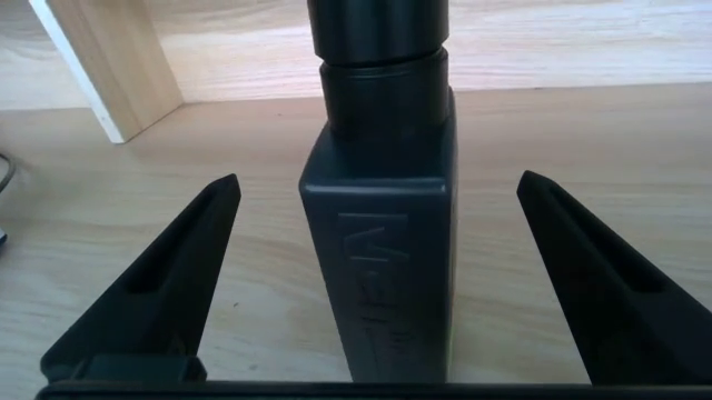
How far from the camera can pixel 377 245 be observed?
0.266 ft

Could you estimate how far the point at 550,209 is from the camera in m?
0.102

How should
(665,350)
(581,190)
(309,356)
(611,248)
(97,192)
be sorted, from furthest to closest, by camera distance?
(97,192) → (581,190) → (309,356) → (611,248) → (665,350)

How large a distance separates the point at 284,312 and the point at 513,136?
0.209m

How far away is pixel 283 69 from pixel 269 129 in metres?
0.085

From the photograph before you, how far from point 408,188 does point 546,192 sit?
0.057 m

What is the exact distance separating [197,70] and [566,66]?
0.373 m

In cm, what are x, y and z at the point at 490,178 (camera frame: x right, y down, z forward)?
(8.7, -1.4, 23.7)

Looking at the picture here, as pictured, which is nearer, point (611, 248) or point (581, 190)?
point (611, 248)

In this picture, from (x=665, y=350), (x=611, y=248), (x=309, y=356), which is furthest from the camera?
(x=309, y=356)

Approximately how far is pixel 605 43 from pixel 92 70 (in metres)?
0.444

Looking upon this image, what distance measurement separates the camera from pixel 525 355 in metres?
0.141

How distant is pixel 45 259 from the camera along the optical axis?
0.764 ft

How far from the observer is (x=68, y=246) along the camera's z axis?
0.241m

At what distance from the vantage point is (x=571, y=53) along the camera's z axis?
31.5 centimetres

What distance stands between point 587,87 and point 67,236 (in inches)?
16.80

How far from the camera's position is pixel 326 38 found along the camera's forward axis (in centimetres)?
7.5

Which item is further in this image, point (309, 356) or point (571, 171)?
point (571, 171)

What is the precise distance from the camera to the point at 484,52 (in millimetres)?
330

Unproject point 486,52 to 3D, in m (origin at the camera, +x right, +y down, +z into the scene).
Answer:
(0.118, -0.133, 0.330)

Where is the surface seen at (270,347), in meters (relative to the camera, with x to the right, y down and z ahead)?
(-0.036, 0.063, 0.158)

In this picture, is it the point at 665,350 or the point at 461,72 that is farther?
the point at 461,72

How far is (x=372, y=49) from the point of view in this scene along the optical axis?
7.2cm
